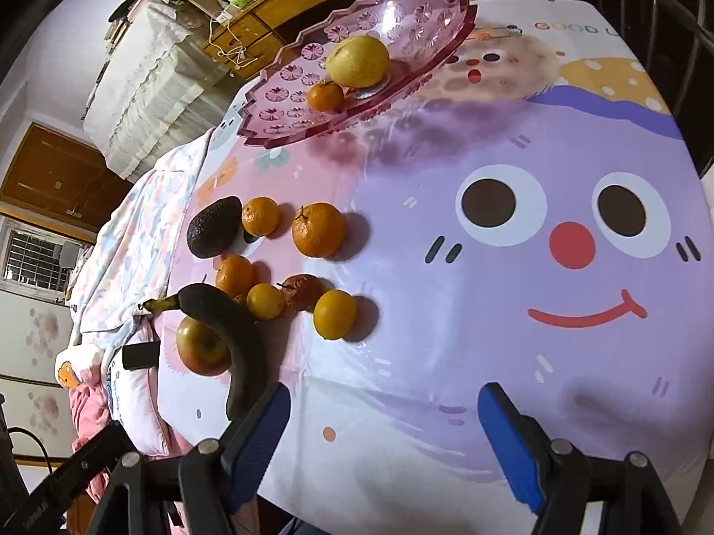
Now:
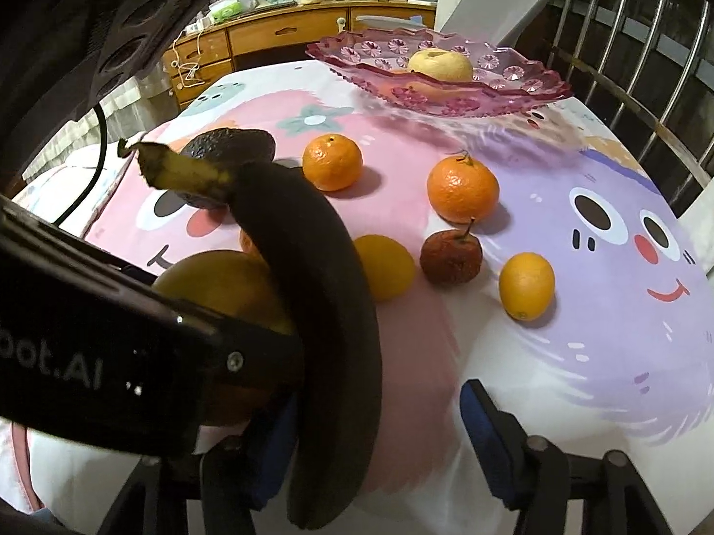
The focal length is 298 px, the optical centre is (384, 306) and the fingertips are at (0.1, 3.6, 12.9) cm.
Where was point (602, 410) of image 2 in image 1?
[394, 420]
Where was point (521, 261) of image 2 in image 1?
[326, 298]
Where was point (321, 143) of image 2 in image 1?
[246, 210]
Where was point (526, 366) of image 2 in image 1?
[337, 368]
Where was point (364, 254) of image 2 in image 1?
[250, 299]
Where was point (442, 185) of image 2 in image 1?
[294, 236]
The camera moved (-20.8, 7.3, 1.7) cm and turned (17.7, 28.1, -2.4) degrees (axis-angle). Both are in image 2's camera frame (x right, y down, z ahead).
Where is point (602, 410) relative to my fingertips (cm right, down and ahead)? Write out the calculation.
Same point in image 1: (394, 420)
Lens distortion: too large to triangulate
Depth by eye ≈ 12.6 cm
Right of the camera ≈ 12.2 cm
Down from the camera ≈ 5.8 cm
Offset = (right, down, depth) − fingertips = (12.2, 5.8, 12.6) − (0.1, 3.6, 12.9) = (12.1, 2.2, -0.3) cm
Would closing now pinch that exact spot? no
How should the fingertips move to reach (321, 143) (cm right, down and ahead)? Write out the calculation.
Same point in image 1: (246, 210)
Lens distortion: too large to triangulate
Depth by eye ≈ 16.7 cm
Right of the camera ≈ -4.0 cm
Down from the camera ≈ -10.5 cm
Offset = (right, down, depth) − fingertips = (-4.0, -10.5, 16.7) − (0.1, 3.6, 12.9) = (-4.1, -14.1, 3.8) cm
Would closing now pinch that exact spot? no
